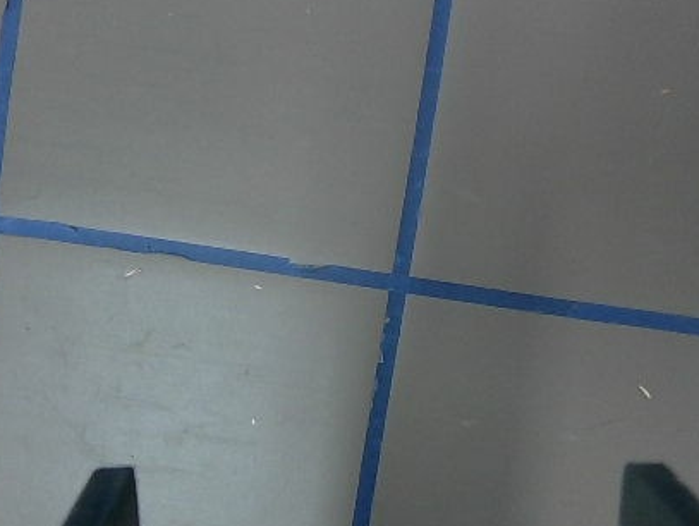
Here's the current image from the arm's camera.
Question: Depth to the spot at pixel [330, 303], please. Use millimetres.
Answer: 459 millimetres

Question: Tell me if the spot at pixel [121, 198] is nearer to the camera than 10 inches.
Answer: nope

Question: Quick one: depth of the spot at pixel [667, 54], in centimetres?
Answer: 45.6 centimetres

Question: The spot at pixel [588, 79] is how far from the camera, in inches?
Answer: 18.0 inches

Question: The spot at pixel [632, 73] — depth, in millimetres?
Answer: 456 millimetres

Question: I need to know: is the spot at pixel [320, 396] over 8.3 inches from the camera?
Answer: yep

